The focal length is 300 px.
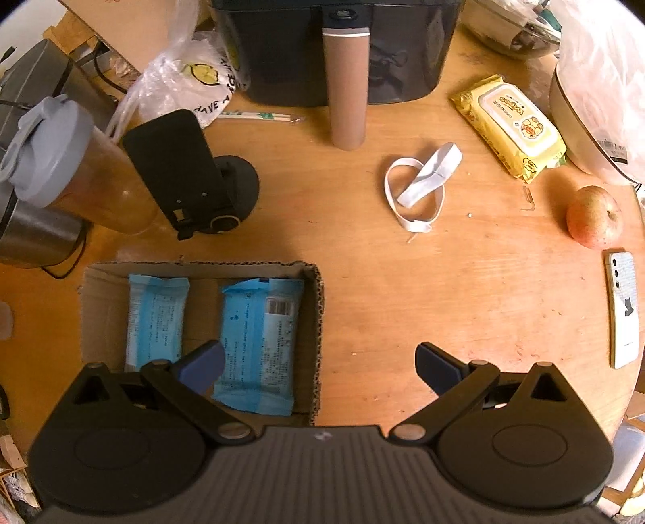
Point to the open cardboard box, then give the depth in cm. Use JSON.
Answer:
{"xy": [319, 323], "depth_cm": 19.8}

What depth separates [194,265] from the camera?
8.77 inches

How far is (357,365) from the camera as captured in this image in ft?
0.87

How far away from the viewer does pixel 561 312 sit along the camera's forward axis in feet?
0.84

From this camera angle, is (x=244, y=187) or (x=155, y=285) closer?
(x=155, y=285)

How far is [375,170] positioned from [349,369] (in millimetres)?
198

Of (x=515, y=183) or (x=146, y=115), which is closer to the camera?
(x=146, y=115)

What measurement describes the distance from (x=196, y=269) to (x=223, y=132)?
7.01 inches

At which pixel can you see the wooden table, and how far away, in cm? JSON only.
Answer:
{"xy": [464, 290], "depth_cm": 26.9}

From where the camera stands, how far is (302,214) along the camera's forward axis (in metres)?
0.29

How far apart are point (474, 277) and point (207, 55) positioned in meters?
0.39

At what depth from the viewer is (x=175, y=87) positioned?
0.778 feet

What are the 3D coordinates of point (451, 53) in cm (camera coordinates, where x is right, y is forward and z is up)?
(18.8, 31.5, 31.5)

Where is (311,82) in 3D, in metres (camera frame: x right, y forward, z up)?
(-0.010, 0.260, 0.192)

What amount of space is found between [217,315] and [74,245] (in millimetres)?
209

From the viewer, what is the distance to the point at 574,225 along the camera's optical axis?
9.60 inches

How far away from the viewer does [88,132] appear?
0.15m

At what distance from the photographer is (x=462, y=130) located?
295mm

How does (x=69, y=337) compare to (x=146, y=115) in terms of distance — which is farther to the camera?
(x=69, y=337)
